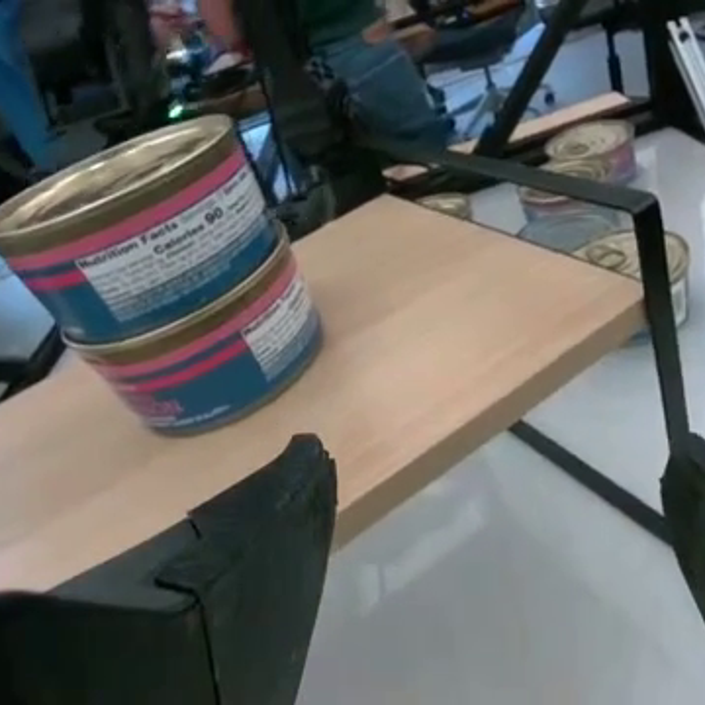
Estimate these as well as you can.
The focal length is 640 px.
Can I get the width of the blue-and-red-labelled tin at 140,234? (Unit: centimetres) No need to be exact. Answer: That'd be about 8 cm.
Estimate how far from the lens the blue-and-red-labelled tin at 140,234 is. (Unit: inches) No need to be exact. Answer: Its depth is about 7 in.
